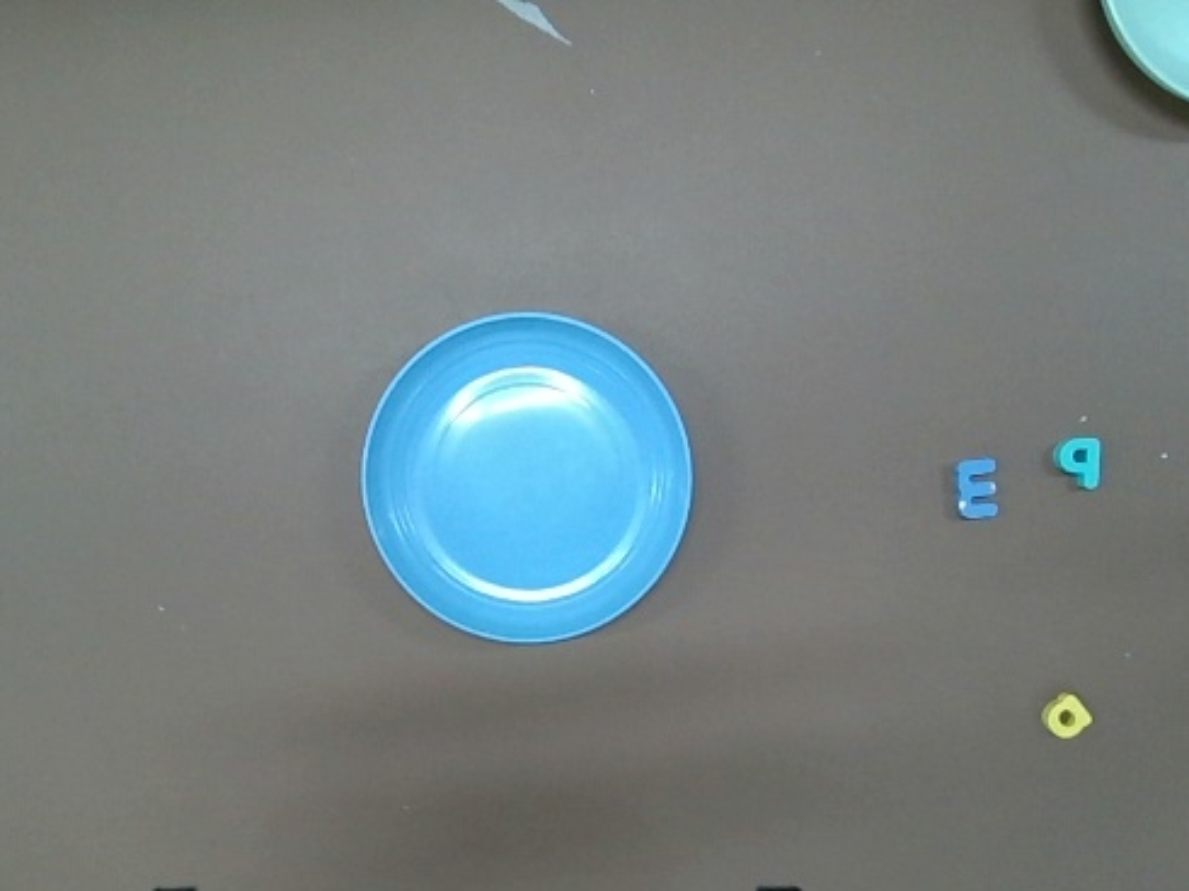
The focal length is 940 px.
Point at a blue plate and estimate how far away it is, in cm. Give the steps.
Pixel: (524, 470)
Opposite edges: (411, 361), (643, 594)
Apparent size = sqrt((643 - 411)^2 + (594 - 361)^2) = 329 px
True size: about 19.8 cm
Depth = focal length * true size / apparent size = 940 * 19.8 / 329 = 56.6 cm
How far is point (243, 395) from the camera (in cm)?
58.1
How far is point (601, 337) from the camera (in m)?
0.55
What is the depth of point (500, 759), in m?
0.60
